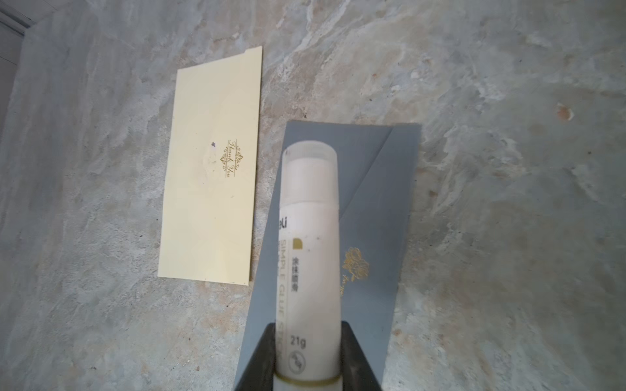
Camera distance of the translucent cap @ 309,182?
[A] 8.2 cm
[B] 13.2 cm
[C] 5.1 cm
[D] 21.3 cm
A

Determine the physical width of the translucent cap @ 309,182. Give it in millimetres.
23 mm

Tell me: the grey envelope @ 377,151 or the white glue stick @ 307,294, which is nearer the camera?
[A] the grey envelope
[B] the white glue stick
B

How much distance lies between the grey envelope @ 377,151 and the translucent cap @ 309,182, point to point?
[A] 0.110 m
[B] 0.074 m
A

